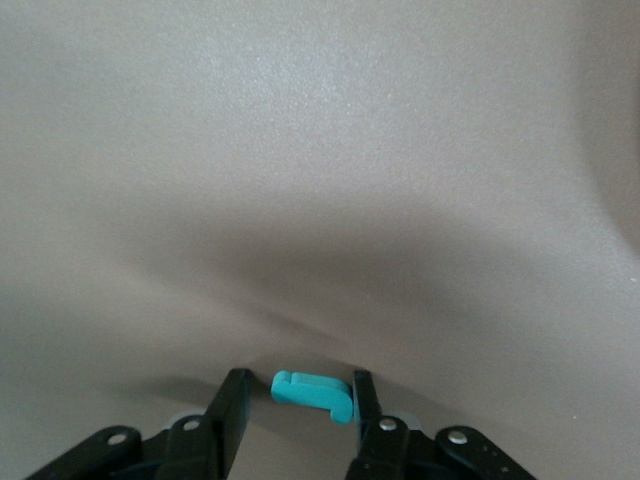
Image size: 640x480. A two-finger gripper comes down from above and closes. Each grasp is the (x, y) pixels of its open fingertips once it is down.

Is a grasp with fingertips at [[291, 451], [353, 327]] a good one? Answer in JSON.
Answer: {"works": true}

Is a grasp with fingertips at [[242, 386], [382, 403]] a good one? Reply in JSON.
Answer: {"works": true}

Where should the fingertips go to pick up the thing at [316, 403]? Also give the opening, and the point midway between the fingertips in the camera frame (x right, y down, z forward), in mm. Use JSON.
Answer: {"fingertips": [[216, 361], [407, 420]], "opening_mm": 80, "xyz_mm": [-4, 59, 154]}

